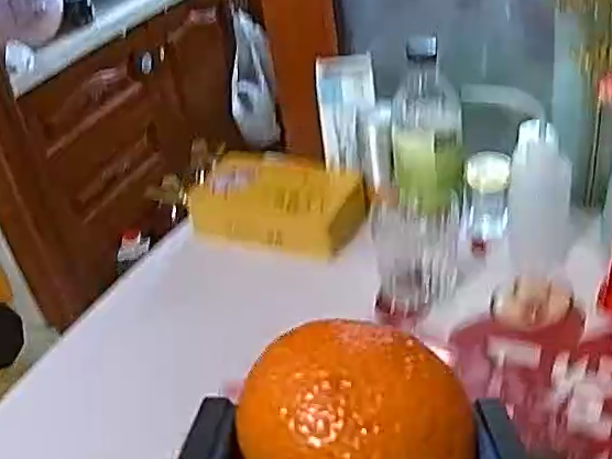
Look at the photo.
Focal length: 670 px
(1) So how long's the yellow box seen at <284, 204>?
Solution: About 19.9 cm
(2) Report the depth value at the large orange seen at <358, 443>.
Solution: About 9.7 cm
